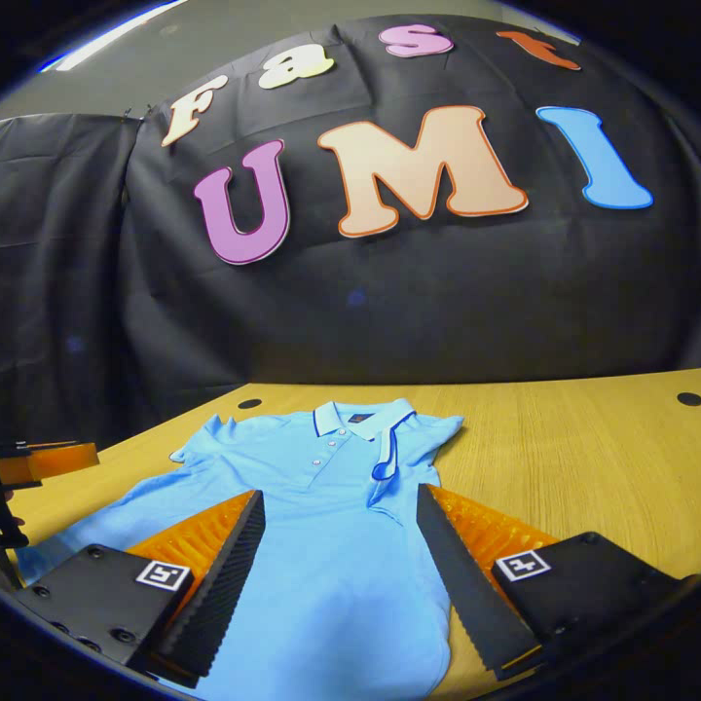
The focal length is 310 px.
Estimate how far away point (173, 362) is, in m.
0.820
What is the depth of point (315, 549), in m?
0.227
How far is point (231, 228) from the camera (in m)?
0.649
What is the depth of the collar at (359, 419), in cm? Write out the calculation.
Actual span ≈ 14.3 cm
Opposite edges: (314, 422), (403, 418)
Span in pixels = √((403 - 314)² + (422 - 418)²) = 89 px
Depth = focal length · actual span / span in pixels = 310 · 14.3 / 89 = 49.8 cm
